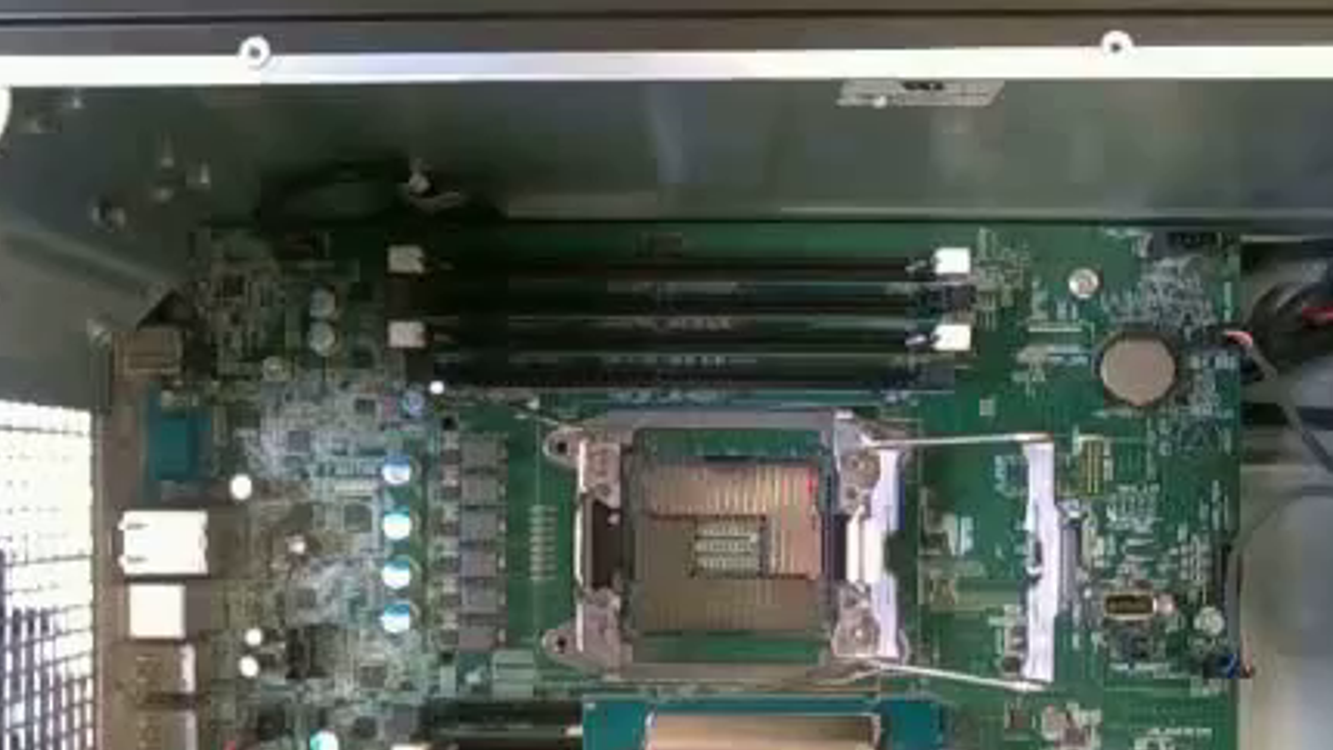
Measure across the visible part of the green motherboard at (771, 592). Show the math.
True span ≈ 28.2 cm
Opposite edges: (217, 591), (1219, 594)
Span in pixels = √((1219 - 217)² + (594 - 591)²) = 1002 px
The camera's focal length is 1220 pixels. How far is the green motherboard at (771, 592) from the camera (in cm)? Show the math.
Depth = focal length × true span / span in pixels = 1220 × 28.2 / 1002 = 34.3 cm
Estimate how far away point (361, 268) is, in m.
0.347
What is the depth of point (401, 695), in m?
0.347
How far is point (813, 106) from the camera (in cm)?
24.4
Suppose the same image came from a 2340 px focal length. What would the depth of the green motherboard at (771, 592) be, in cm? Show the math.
Depth = focal length × true span / span in pixels = 2340 × 28.2 / 1002 = 65.9 cm
